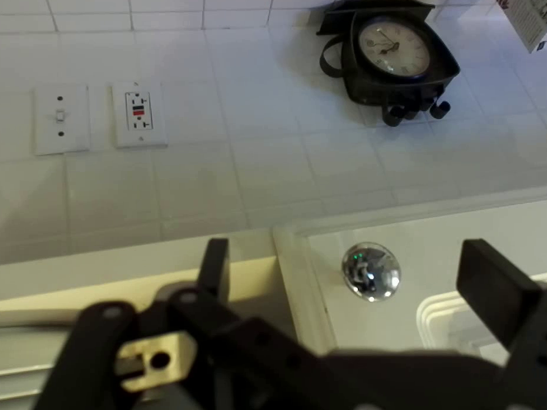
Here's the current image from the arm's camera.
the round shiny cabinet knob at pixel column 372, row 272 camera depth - 21.4 centimeters
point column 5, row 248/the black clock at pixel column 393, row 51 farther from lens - the black clock at pixel column 393, row 51
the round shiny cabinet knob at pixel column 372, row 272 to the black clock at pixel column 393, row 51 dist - 58.3 centimeters
